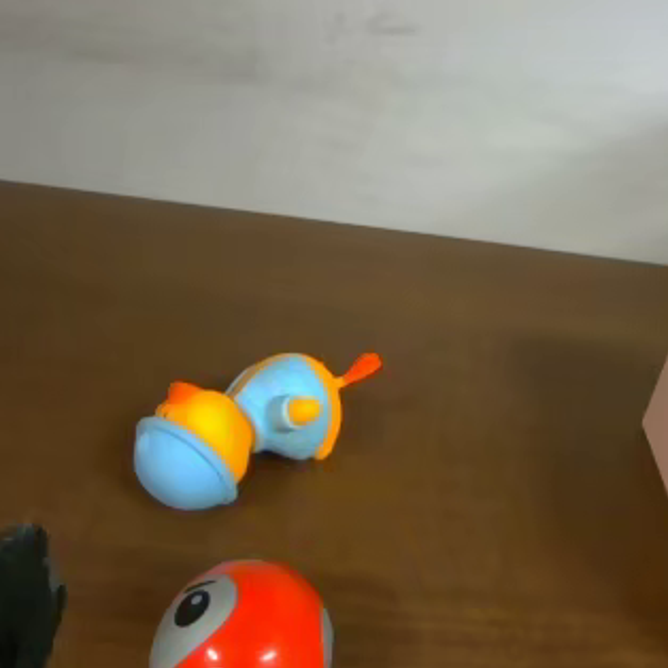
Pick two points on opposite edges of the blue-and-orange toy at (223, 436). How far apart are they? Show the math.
Real span ≈ 9.8 cm
Opposite edges: (135, 461), (340, 404)
Span in the image = √((340 − 135)² + (461 − 404)²) = 213 px
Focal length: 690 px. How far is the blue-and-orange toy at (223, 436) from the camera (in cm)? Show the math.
Distance from the camera = focal length × real span / span in the image = 690 × 9.8 / 213 = 31.7 cm
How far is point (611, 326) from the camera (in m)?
0.520
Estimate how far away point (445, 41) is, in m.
0.552
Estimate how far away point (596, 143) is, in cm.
58.4
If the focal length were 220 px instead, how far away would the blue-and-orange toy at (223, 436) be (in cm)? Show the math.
Distance from the camera = focal length × real span / span in the image = 220 × 9.8 / 213 = 10.1 cm
